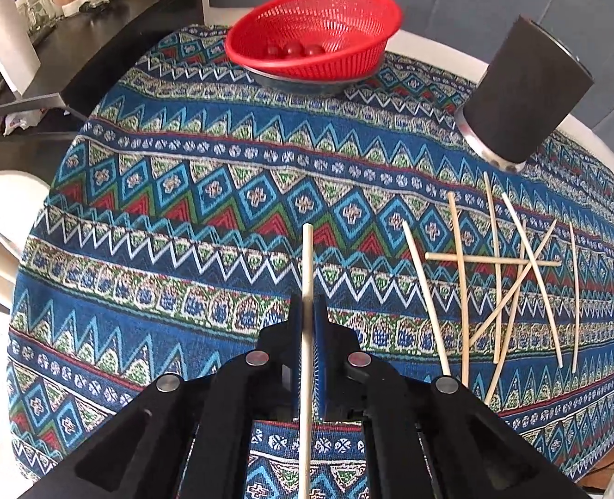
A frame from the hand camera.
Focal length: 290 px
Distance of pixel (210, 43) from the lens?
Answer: roughly 285 millimetres
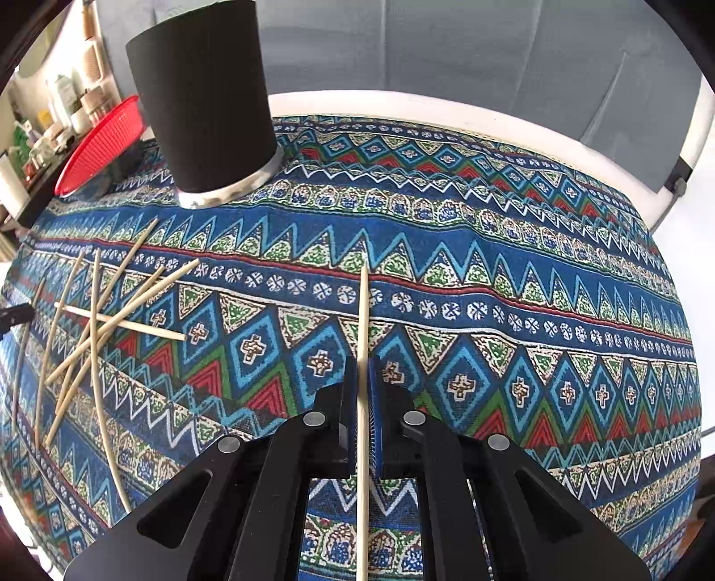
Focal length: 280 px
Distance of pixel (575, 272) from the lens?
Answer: roughly 162 millimetres
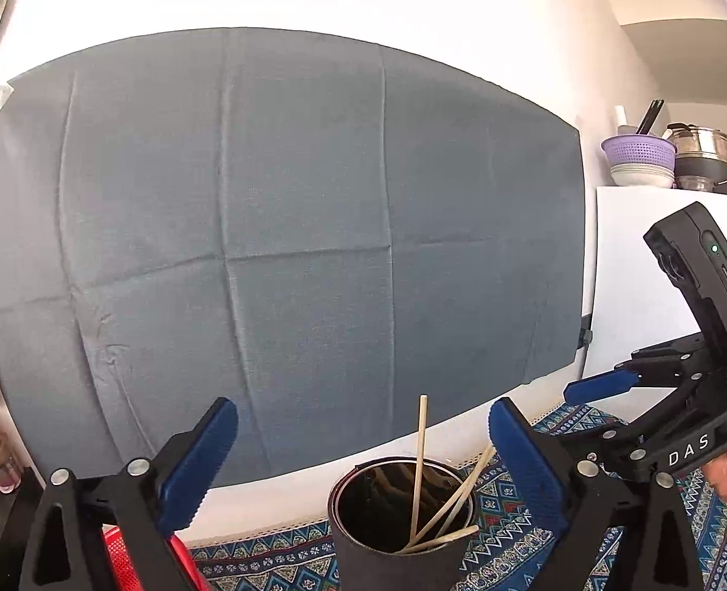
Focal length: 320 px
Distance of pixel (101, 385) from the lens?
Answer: roughly 273 millimetres
